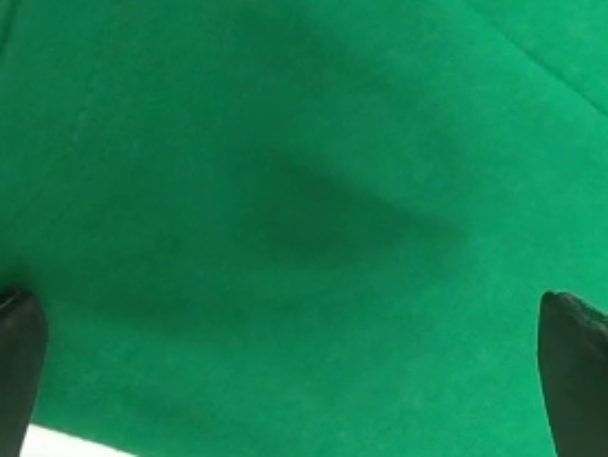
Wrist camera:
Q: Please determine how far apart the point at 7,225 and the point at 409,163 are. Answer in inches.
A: My estimate is 2.9 in.
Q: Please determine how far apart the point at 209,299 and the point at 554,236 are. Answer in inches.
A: My estimate is 2.9 in.
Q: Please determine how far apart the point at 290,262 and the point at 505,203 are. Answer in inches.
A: My estimate is 1.8 in.
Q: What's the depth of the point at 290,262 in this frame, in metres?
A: The camera is 0.164 m from the point at 290,262.
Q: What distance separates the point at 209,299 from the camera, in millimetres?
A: 162 mm or so.
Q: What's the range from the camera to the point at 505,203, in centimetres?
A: About 17.2 cm from the camera.
